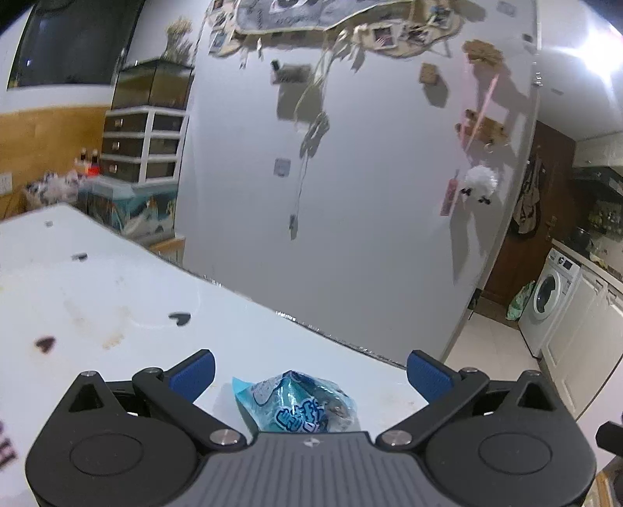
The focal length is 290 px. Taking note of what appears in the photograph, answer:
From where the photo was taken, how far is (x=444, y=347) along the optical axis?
0.84 m

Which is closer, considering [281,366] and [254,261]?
[281,366]

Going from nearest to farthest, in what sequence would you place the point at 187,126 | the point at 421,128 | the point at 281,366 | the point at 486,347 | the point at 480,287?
the point at 281,366, the point at 421,128, the point at 480,287, the point at 187,126, the point at 486,347

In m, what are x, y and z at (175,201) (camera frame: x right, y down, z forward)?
(-0.565, -0.353, 1.082)

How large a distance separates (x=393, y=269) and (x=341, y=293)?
0.19 metres

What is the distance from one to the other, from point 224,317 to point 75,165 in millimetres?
1247

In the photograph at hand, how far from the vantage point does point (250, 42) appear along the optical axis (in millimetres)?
729

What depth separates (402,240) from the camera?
0.79m

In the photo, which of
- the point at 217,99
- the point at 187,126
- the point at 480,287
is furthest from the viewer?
the point at 187,126

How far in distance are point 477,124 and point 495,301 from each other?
2.56 metres

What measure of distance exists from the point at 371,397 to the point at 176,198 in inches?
44.32

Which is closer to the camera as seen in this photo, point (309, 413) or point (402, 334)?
point (309, 413)

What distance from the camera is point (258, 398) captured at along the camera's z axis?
0.660 feet

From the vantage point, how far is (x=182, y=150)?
3.246 feet

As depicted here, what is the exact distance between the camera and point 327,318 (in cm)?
97.3

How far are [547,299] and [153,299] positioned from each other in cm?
261.7

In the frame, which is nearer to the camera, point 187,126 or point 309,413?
point 309,413

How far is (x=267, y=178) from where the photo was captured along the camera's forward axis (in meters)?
0.89

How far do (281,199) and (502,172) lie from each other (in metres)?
0.66

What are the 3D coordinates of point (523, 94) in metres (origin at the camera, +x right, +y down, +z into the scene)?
(0.563, -0.511, 0.491)

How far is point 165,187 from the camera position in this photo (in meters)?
1.00

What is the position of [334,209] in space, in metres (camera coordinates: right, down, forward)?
(0.067, -0.227, 0.839)

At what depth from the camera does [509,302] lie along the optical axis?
8.250 ft
